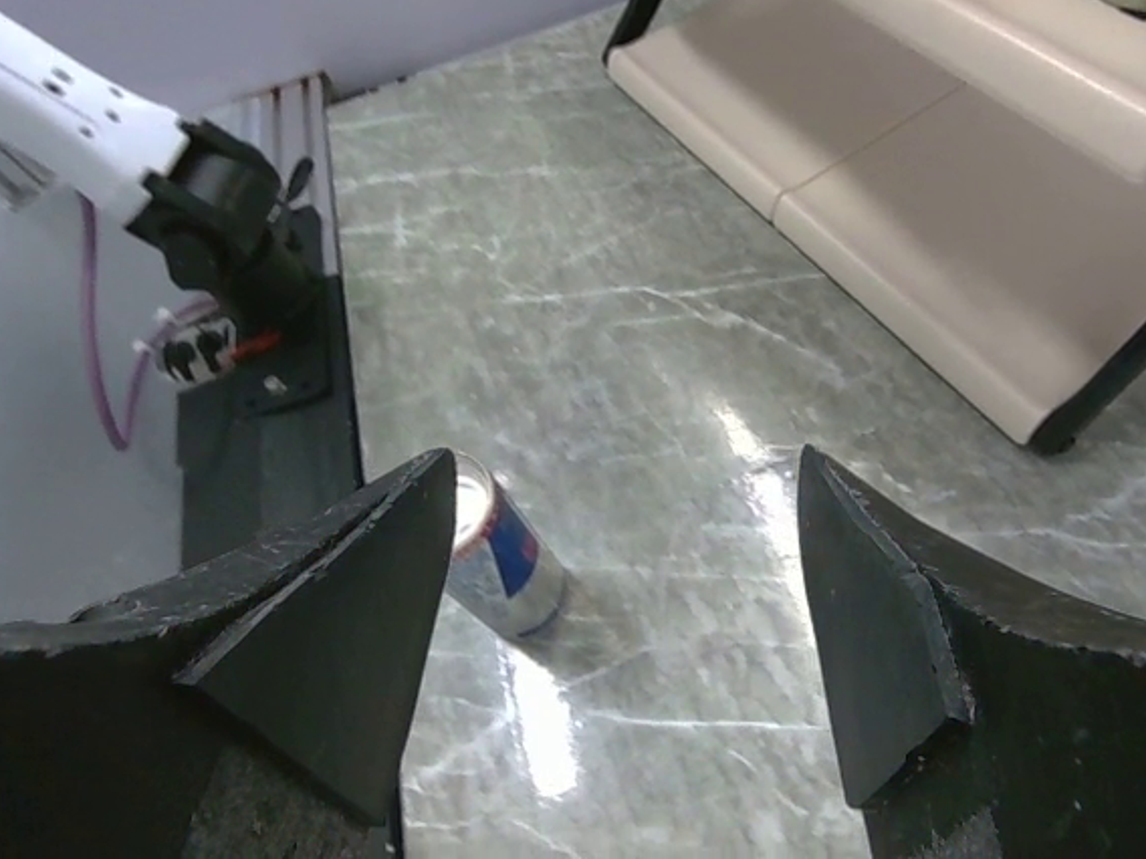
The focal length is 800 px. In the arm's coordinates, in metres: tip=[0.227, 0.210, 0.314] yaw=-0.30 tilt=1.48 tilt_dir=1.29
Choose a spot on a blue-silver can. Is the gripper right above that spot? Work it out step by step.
Blue-silver can: pixel (507, 577)
Going straight down, the gripper lands at: (743, 745)
Gap right in the image ≈ -0.101 m
Gap up in the image ≈ 0.061 m
Image right, in the arm's axes = (cos(yaw), sin(yaw)) = (cos(-0.30), sin(-0.30)) = (0.955, -0.296)
Image up, in the arm's axes = (-sin(yaw), cos(yaw)) = (0.296, 0.955)
Move = gap right × image right + gap up × image up = -0.101 × (0.955, -0.296) + 0.061 × (0.296, 0.955) = (-0.078, 0.088) m
New position = tip + move = (0.227, 0.210) + (-0.078, 0.088) = (0.149, 0.298) m
Distance to move = √((-0.078)² + 0.088²) = 0.118 m
Lined up (within 0.02 m)? 0.118 ≥ 0.02, so no
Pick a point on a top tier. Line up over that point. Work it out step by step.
Top tier: pixel (1112, 81)
Going straight down, the gripper lands at: (743, 745)
Gap right in the image ≈ 0.162 m
Gap up in the image ≈ 0.180 m
Image right, in the arm's axes = (cos(yaw), sin(yaw)) = (cos(-0.30), sin(-0.30)) = (0.955, -0.296)
Image up, in the arm's axes = (-sin(yaw), cos(yaw)) = (0.296, 0.955)
Move = gap right × image right + gap up × image up = 0.162 × (0.955, -0.296) + 0.180 × (0.296, 0.955) = (0.208, 0.124) m
New position = tip + move = (0.227, 0.210) + (0.208, 0.124) = (0.435, 0.334) m
Distance to move = √(0.208² + 0.124²) = 0.242 m
Lined up before moving (within 0.02 m)? 0.242 ≥ 0.02, so no
